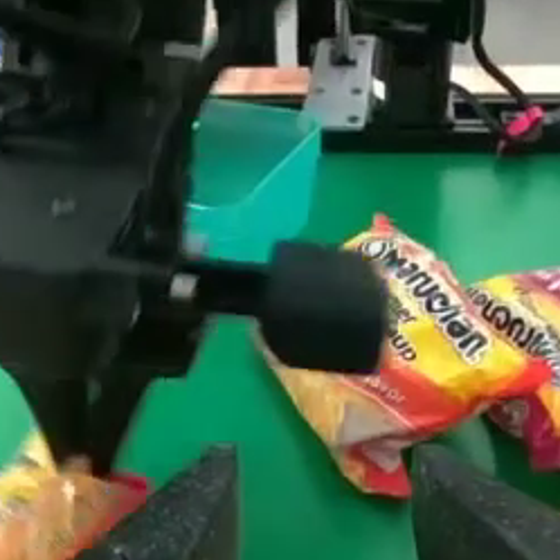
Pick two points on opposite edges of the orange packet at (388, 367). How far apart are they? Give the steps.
Actual size ≈ 8.6 cm
Edge pixels: (319, 437), (462, 294)
Size in the image = √((462 - 319)² + (437 - 294)²) = 202 px
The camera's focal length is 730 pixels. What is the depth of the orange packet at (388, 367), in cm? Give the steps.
Distance from the camera = focal length × actual size / size in the image = 730 × 8.6 / 202 = 31.1 cm
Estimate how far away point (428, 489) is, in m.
0.095
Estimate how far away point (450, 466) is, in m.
0.096
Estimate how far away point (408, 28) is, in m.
0.507
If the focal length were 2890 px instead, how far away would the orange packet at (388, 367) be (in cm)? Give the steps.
Distance from the camera = focal length × actual size / size in the image = 2890 × 8.6 / 202 = 123.0 cm
